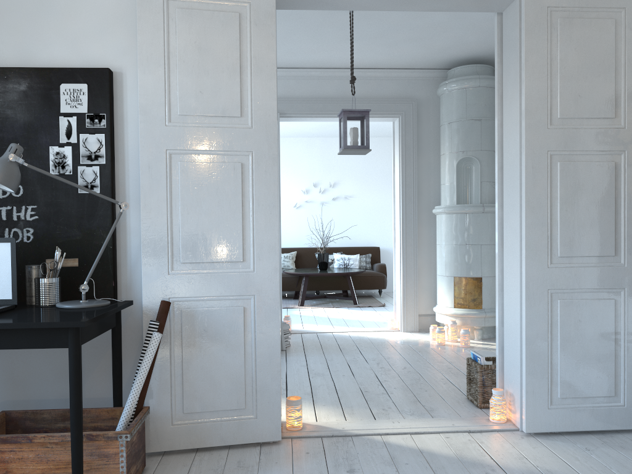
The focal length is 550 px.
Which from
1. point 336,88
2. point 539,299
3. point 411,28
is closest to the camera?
point 539,299

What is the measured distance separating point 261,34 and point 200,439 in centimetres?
203

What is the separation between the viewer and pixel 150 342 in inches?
95.2

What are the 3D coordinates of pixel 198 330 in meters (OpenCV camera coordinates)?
(-0.58, 0.41, 2.69)

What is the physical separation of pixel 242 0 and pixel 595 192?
205 cm

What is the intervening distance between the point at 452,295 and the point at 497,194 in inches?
96.5

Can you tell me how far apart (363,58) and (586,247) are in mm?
3331

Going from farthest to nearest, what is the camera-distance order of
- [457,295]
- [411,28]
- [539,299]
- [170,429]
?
[457,295] > [411,28] > [539,299] > [170,429]

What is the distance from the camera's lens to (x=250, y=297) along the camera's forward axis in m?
2.74

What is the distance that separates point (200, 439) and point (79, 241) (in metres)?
1.15

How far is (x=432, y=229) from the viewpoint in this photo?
5.96 metres

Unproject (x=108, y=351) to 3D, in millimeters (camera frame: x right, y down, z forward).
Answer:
(-1060, 535, 2802)

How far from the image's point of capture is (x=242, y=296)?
8.97ft

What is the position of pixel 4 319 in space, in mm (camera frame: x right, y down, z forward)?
(-1195, 278, 2100)

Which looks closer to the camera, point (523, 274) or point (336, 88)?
point (523, 274)

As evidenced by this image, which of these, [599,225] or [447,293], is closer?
[599,225]

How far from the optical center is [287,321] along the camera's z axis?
596cm

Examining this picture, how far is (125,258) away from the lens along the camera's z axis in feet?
9.17

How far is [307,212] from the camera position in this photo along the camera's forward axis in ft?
32.3

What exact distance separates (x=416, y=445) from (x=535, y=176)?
1505mm

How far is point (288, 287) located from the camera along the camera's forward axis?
29.1ft

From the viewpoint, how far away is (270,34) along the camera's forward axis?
2.73m
